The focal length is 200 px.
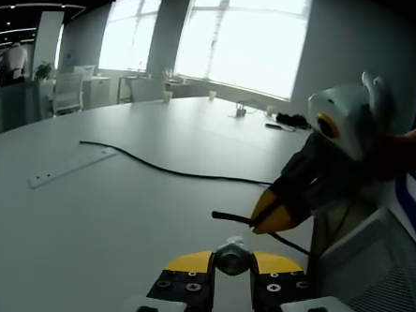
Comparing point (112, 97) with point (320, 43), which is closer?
point (320, 43)

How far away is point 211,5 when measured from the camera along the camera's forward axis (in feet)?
8.15

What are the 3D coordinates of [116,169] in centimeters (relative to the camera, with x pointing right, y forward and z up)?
(-24.8, 49.7, -3.3)

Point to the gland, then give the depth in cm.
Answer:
(234, 255), 11.1 cm

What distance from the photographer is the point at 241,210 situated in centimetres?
42.5

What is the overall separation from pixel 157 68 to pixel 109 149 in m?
3.19

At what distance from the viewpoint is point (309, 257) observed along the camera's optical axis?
1.004ft

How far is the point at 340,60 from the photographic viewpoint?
68.32 inches

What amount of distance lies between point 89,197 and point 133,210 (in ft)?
0.37

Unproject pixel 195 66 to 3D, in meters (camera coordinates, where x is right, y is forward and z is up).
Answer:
(-0.228, 2.929, 1.408)

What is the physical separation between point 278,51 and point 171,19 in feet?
6.61

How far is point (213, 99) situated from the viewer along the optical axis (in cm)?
202.1

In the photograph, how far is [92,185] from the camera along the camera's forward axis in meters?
0.41

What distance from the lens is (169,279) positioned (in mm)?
76

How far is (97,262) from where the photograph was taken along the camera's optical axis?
239 millimetres

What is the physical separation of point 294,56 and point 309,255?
2475 mm

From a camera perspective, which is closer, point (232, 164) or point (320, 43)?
point (232, 164)

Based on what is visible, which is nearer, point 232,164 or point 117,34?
point 232,164
